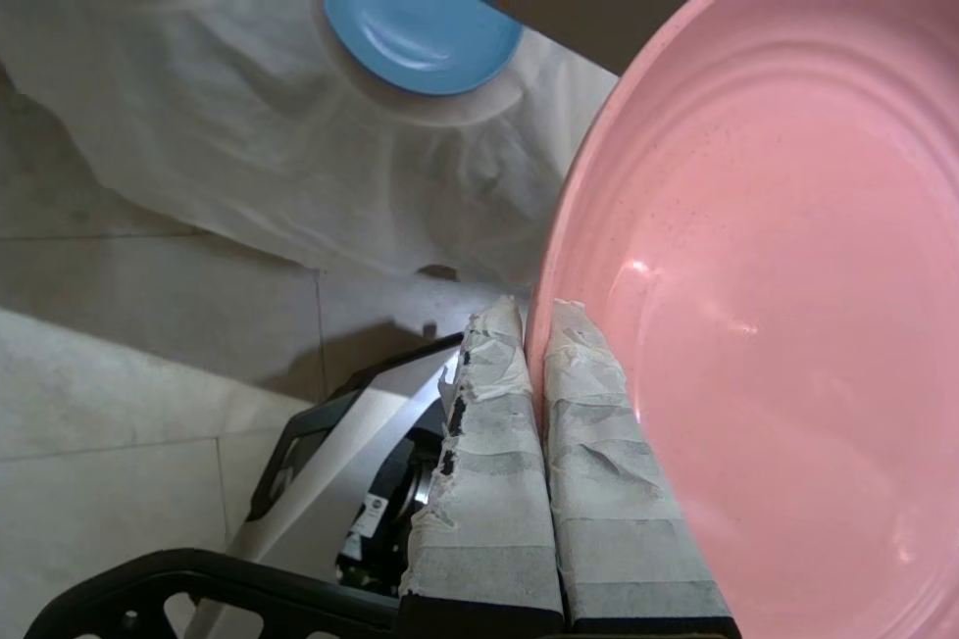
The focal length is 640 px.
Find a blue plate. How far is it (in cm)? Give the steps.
Pixel: (424, 39)
Edges: (345, 48), (516, 48)
Size in the image = 516 - 345 = 171 px
Real size ≈ 15.9 cm
Depth = focal length · real size / size in the image = 640 · 15.9 / 171 = 59.5 cm
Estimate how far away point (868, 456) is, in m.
0.178
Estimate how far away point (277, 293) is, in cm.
104.3
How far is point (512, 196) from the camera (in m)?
0.672
